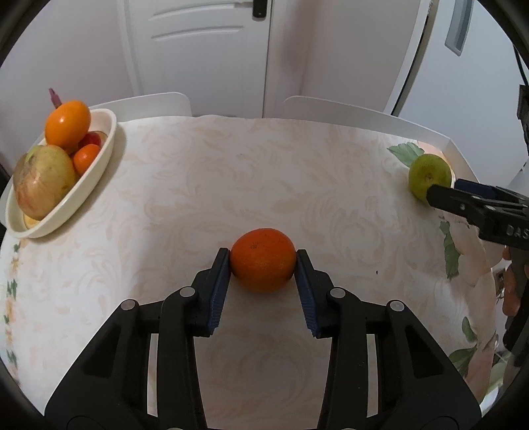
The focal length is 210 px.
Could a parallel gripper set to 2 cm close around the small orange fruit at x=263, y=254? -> No.
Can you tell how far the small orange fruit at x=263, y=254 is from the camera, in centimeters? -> The depth is 10.7 cm.
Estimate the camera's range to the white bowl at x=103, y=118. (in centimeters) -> Depth: 18.3 cm.
